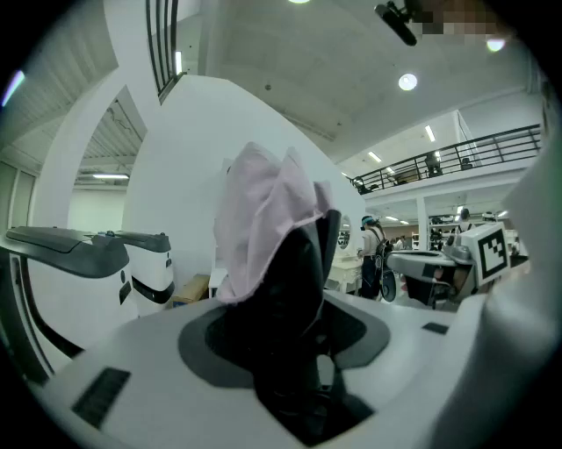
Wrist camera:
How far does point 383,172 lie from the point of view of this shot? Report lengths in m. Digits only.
3.664

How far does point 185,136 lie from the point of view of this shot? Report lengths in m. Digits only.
1.272

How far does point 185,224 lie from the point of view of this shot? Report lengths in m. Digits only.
1.259

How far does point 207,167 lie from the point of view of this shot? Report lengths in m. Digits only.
1.379

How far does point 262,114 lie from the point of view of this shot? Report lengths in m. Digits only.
1.739

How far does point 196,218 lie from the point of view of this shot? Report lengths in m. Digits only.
1.310

